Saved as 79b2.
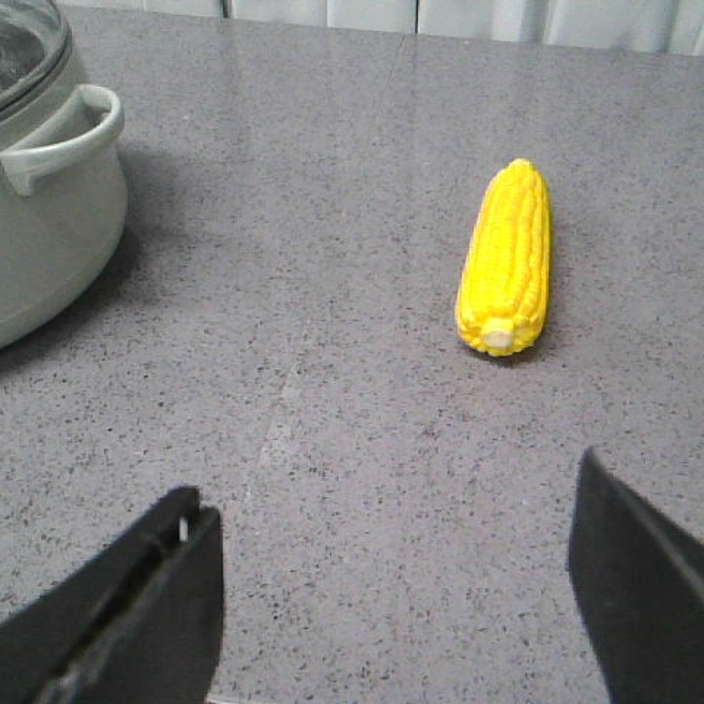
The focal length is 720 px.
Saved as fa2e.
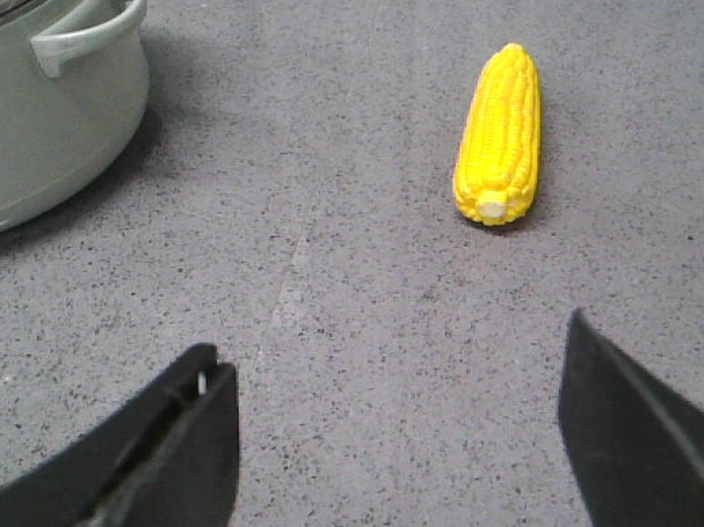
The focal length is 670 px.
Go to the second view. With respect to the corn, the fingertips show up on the left side of the frame.
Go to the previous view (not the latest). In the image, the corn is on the right.
